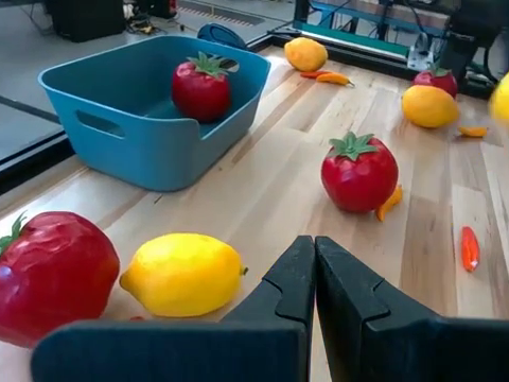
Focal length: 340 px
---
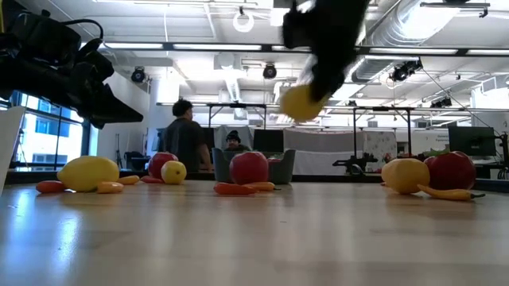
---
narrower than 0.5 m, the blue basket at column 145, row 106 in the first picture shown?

Yes

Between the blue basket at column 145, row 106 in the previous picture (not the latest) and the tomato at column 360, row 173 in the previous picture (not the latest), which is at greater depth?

blue basket

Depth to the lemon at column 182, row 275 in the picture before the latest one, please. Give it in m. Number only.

0.192

